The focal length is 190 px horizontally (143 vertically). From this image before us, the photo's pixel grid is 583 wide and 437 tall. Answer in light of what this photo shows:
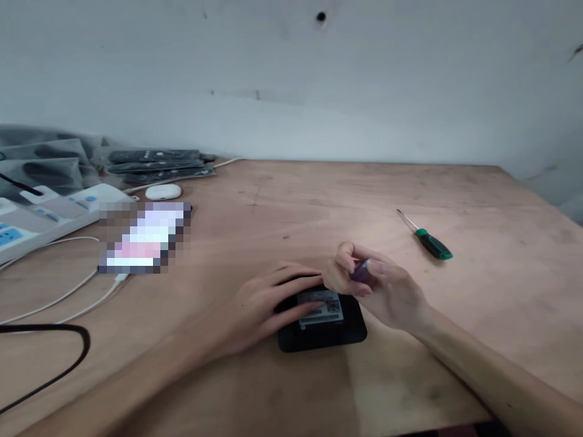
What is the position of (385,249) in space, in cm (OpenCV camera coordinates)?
(17.2, 7.5, 32.5)

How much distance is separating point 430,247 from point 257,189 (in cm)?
38.0

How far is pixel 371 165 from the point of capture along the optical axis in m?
0.51

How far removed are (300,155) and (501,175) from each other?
1.940 feet

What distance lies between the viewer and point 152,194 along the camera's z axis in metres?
0.41

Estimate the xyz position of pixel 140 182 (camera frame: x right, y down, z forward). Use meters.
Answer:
(-0.305, -0.097, 0.437)

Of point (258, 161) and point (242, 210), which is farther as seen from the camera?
point (258, 161)

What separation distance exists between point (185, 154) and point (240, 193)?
0.18 metres

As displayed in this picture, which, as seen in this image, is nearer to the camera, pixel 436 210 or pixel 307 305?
pixel 307 305

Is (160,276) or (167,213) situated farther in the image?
(167,213)

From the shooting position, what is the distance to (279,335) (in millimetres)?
232

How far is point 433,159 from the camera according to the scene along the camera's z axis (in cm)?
50.9

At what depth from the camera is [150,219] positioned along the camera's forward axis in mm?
361

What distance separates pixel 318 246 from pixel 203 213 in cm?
23.7

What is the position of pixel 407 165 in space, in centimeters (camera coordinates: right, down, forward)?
(33.4, -20.0, 51.0)

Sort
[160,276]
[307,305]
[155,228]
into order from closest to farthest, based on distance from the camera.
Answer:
1. [307,305]
2. [160,276]
3. [155,228]

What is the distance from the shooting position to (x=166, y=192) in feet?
1.37

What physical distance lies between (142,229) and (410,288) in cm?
40.8

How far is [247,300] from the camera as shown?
221 mm

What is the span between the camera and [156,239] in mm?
368

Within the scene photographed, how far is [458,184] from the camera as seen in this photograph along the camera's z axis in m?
0.45

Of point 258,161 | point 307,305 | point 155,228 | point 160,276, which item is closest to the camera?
point 307,305

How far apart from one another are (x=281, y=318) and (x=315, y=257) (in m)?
0.13
